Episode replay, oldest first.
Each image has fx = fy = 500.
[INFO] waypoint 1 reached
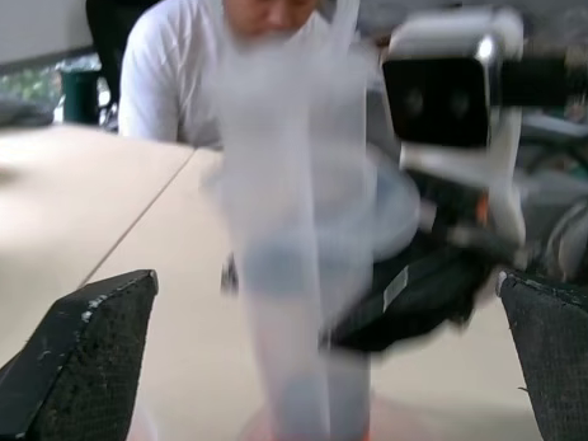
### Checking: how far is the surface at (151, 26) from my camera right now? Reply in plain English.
The depth is 36.2 in.

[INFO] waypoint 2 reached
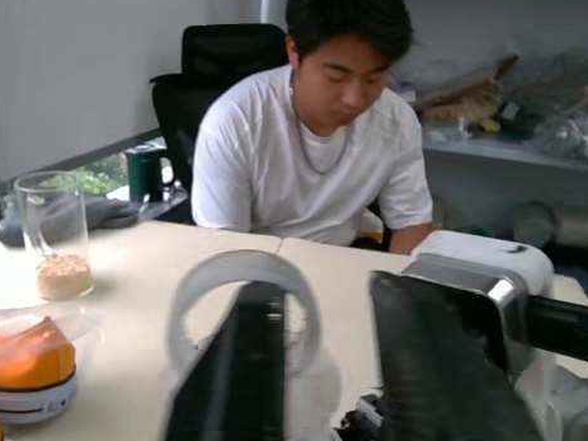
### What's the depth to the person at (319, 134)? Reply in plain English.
I'd say 37.4 in.

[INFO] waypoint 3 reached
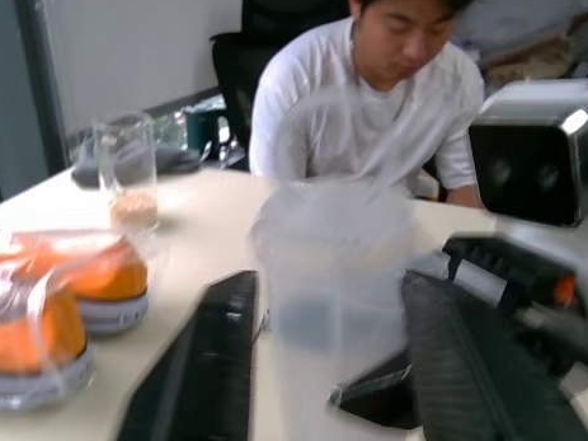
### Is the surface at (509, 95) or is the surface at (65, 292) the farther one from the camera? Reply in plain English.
The surface at (65, 292) is the more distant one.

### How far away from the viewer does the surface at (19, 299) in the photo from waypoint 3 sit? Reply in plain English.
Maybe 12.9 in.

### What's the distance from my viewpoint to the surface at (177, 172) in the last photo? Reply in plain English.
It's about 29.2 in away.

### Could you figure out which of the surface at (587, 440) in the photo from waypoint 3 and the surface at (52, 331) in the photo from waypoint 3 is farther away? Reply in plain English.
the surface at (52, 331) in the photo from waypoint 3

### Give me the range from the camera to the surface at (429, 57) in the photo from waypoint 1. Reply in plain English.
7.2 in.

